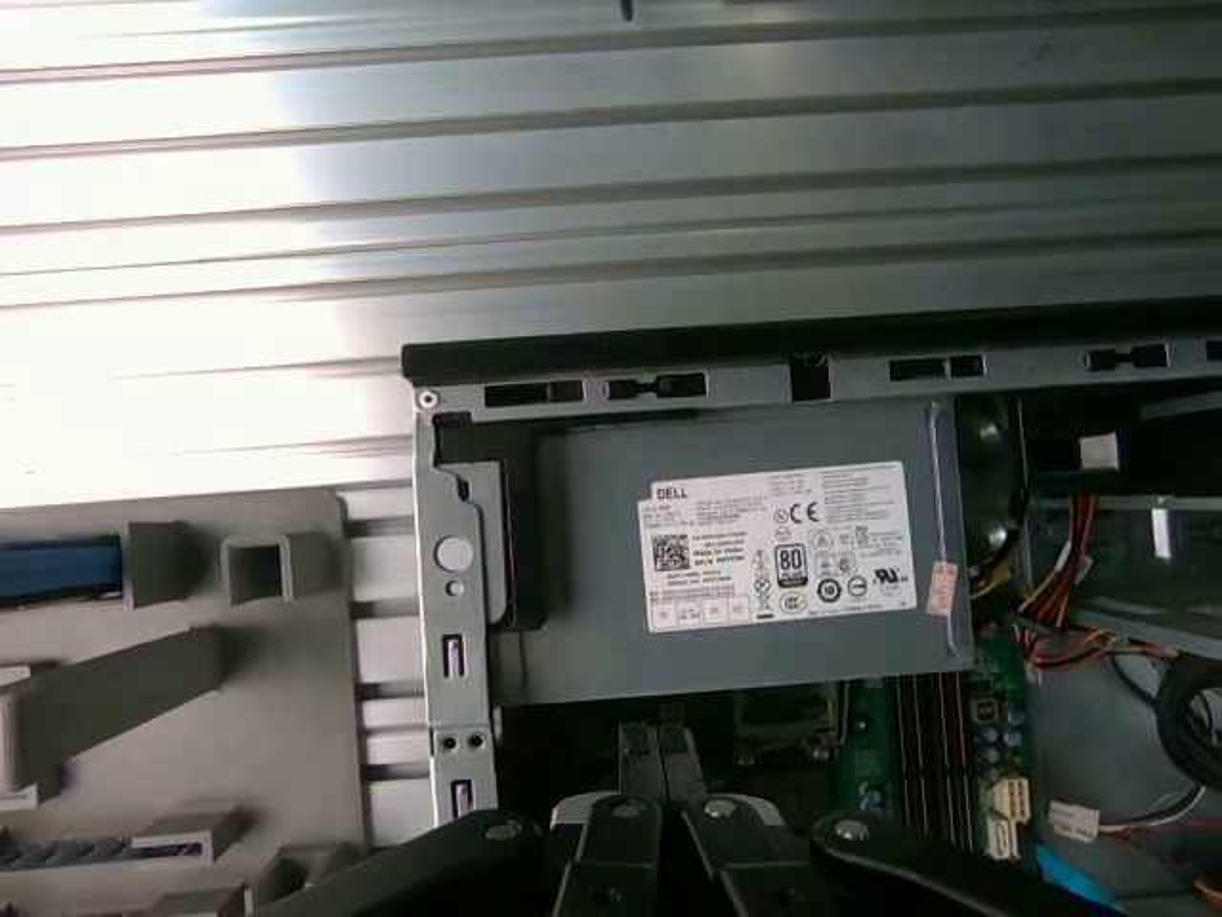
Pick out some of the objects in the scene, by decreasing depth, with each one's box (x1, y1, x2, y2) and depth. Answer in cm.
- green circuit board: [834, 630, 1035, 852]; 35.3 cm
- black cable: [1100, 783, 1203, 827]; 34.6 cm
- black cable: [1153, 655, 1222, 791]; 32.2 cm
- blue metal part: [1037, 844, 1119, 907]; 31.9 cm
- blue metal part: [0, 537, 122, 606]; 29.8 cm
- silver power supply unit: [416, 363, 972, 705]; 21.5 cm

